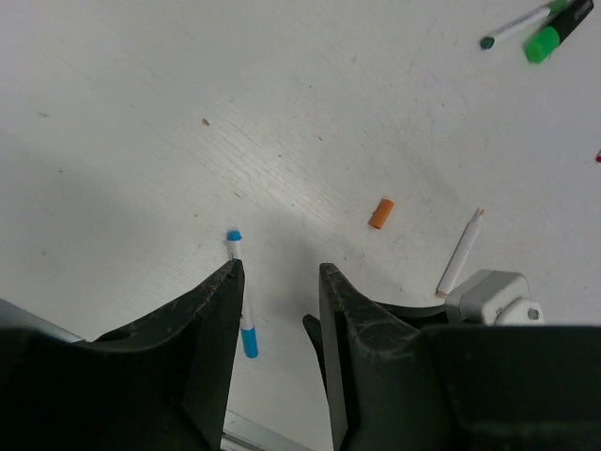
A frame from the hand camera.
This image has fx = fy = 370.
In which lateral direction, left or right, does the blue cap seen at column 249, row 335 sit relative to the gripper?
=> Left.
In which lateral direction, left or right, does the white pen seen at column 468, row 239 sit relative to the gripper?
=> Right.
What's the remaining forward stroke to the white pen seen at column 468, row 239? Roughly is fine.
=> 7 in.
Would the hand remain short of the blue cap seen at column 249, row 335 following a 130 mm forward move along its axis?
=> No.
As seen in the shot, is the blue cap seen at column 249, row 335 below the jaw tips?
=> Yes.
